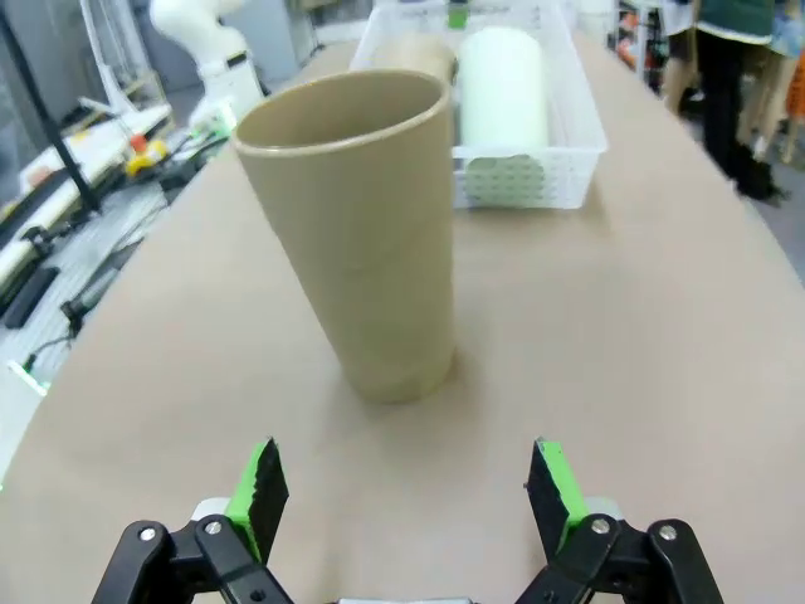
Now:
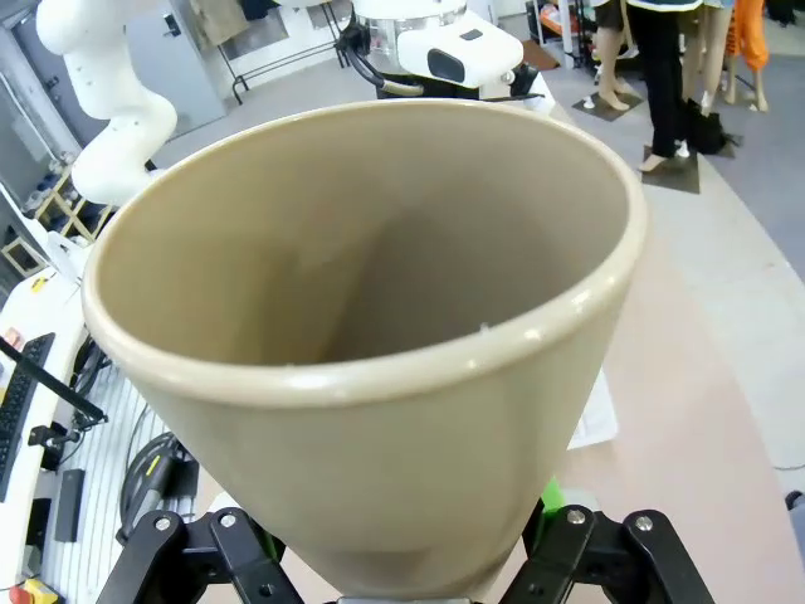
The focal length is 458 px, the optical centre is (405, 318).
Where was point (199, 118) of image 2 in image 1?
[273, 73]
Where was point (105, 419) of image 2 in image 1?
[100, 212]
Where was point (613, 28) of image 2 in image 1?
[682, 58]
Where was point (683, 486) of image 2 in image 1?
[690, 264]
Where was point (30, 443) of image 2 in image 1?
[21, 239]
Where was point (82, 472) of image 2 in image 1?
[57, 270]
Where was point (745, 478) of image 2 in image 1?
[764, 280]
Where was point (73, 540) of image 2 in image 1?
[21, 326]
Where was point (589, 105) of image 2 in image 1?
hidden
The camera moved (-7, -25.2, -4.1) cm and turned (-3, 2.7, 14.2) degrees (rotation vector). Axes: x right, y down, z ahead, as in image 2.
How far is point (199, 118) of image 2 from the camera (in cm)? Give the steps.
In image 1: (273, 73)
Lens distortion: too large to triangulate
Estimated depth ≈ 329.9 cm
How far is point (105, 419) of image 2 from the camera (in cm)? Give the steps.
In image 1: (100, 212)
Lens distortion: too large to triangulate
Estimated depth ≈ 66.3 cm
